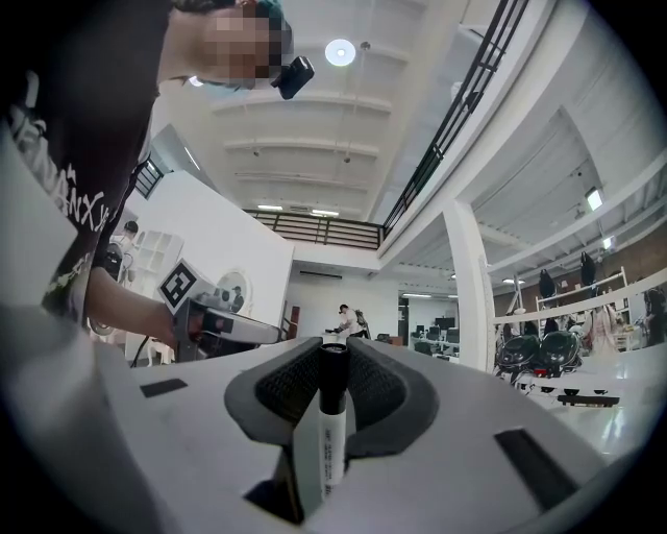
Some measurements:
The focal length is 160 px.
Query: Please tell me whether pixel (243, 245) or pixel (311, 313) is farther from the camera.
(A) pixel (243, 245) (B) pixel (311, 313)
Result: B
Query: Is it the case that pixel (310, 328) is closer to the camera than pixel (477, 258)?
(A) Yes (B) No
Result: B
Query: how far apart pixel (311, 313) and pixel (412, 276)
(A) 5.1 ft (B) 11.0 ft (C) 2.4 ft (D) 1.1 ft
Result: B
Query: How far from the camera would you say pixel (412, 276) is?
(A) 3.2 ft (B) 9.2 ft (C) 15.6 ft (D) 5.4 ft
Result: C
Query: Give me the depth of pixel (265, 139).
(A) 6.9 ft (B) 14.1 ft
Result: B
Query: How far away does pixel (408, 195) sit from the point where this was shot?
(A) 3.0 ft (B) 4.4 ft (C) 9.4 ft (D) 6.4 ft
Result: C
